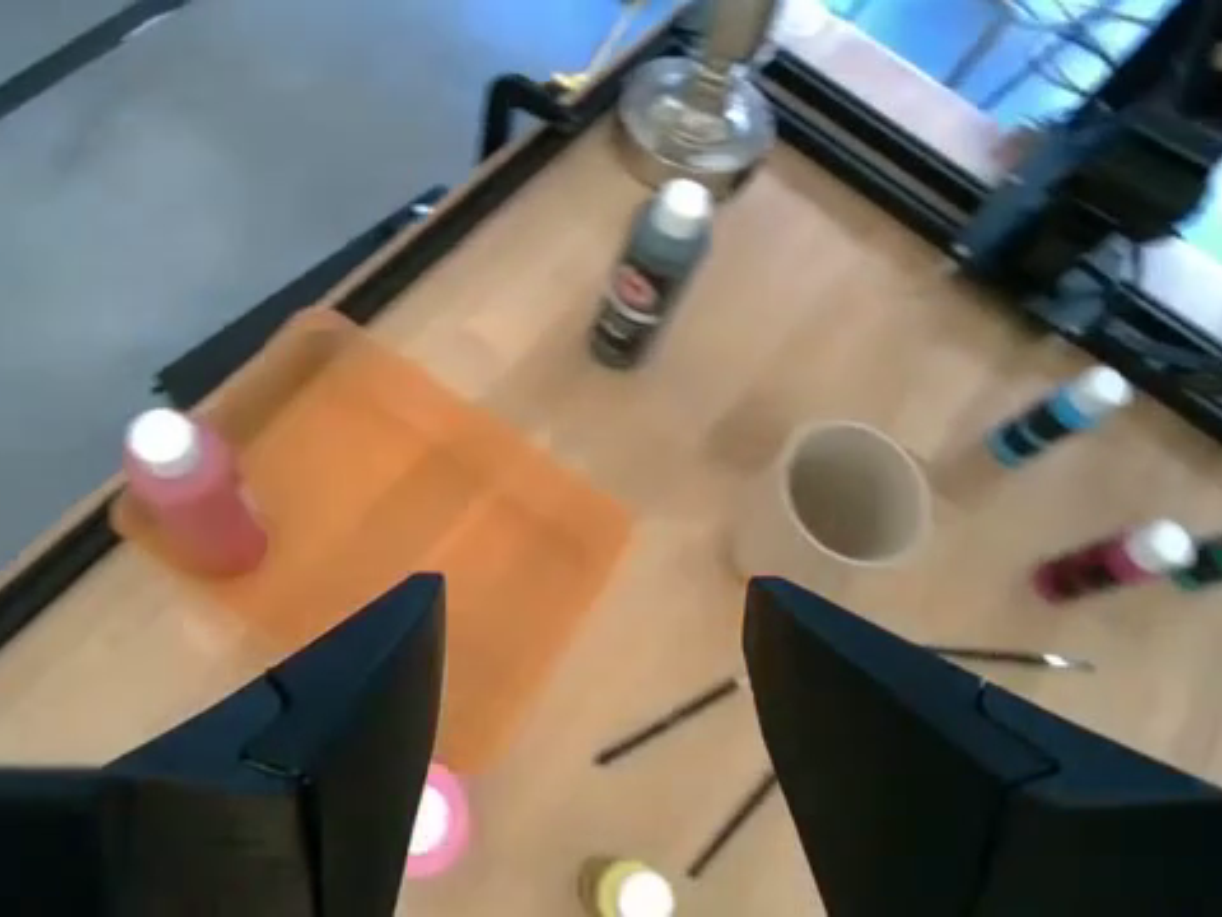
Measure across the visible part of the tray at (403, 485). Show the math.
Real size ≈ 27.2 cm
Opposite edges: (202, 406), (561, 652)
Size in the image = √((561 − 202)² + (652 − 406)²) = 435 px
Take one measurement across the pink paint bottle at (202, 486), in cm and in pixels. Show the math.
Real size ≈ 4.8 cm
Opposite edges: (156, 520), (235, 464)
Size in the image = √((235 − 156)² + (520 − 464)²) = 97 px
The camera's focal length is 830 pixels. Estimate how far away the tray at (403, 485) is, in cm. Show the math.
Distance from the camera = focal length × real size / size in the image = 830 × 27.2 / 435 = 51.9 cm
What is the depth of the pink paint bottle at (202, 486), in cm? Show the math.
Distance from the camera = focal length × real size / size in the image = 830 × 4.8 / 97 = 41.1 cm
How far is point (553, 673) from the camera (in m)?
0.52
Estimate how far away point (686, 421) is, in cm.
60.5
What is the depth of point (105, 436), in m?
1.42
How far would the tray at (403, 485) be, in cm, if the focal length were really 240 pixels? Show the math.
Distance from the camera = focal length × real size / size in the image = 240 × 27.2 / 435 = 15.0 cm
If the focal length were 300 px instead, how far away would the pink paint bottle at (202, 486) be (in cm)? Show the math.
Distance from the camera = focal length × real size / size in the image = 300 × 4.8 / 97 = 14.8 cm
